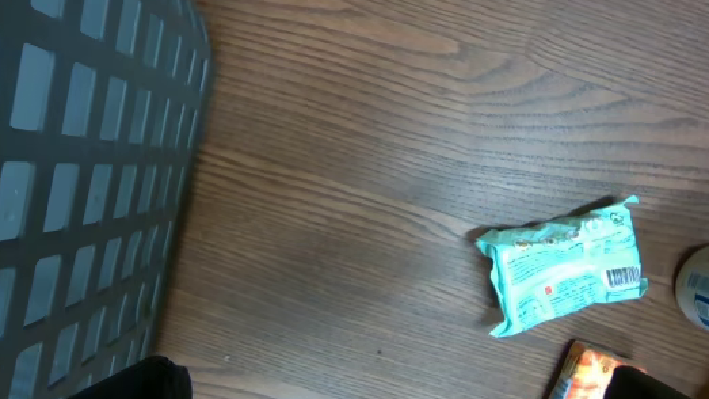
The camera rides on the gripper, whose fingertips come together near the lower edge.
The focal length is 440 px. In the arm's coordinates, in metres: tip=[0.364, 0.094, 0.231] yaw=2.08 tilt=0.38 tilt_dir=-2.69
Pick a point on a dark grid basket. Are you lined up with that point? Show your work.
Dark grid basket: at (88, 68)
Going straight down, the gripper lands at: (388, 247)
Error right in the picture ≈ -0.110 m
Error up in the picture ≈ 0.086 m
Picture right, in the arm's axes = (cos(yaw), sin(yaw)) = (cos(2.08), sin(2.08)) = (-0.487, 0.873)
Picture up, in the arm's axes = (-sin(yaw), cos(yaw)) = (-0.873, -0.487)
Move = error right * picture right + error up * picture up = -0.110 * (-0.487, 0.873) + 0.086 * (-0.873, -0.487) = (-0.022, -0.138) m
New position = tip + move = (0.364, 0.094) + (-0.022, -0.138) = (0.342, -0.044) m
Distance to move = sqrt((-0.022)^2 + (-0.138)^2) = 0.140 m
Lined up (within 0.02 m)? 0.140 >= 0.02, so no
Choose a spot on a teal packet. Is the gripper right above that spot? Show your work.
Teal packet: at (567, 265)
Going straight down, the gripper lands at: (388, 247)
Error right in the picture ≈ 0.128 m
Error up in the picture ≈ -0.009 m
Picture right, in the arm's axes = (cos(yaw), sin(yaw)) = (cos(2.08), sin(2.08)) = (-0.487, 0.873)
Picture up, in the arm's axes = (-sin(yaw), cos(yaw)) = (-0.873, -0.487)
Move = error right * picture right + error up * picture up = 0.128 * (-0.487, 0.873) + (-0.009) * (-0.873, -0.487) = (-0.054, 0.116) m
New position = tip + move = (0.364, 0.094) + (-0.054, 0.116) = (0.310, 0.210) m
Distance to move = sqrt((-0.054)^2 + 0.116^2) = 0.128 m
Lined up (within 0.02 m)? 0.128 >= 0.02, so no
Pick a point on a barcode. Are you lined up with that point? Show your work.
Barcode: at (621, 276)
Going straight down, the gripper lands at: (388, 247)
Error right in the picture ≈ 0.170 m
Error up in the picture ≈ -0.018 m
Picture right, in the arm's axes = (cos(yaw), sin(yaw)) = (cos(2.08), sin(2.08)) = (-0.487, 0.873)
Picture up, in the arm's axes = (-sin(yaw), cos(yaw)) = (-0.873, -0.487)
Move = error right * picture right + error up * picture up = 0.170 * (-0.487, 0.873) + (-0.018) * (-0.873, -0.487) = (-0.067, 0.157) m
New position = tip + move = (0.364, 0.094) + (-0.067, 0.157) = (0.297, 0.251) m
Distance to move = sqrt((-0.067)^2 + 0.157^2) = 0.171 m
Lined up (within 0.02 m)? 0.171 >= 0.02, so no
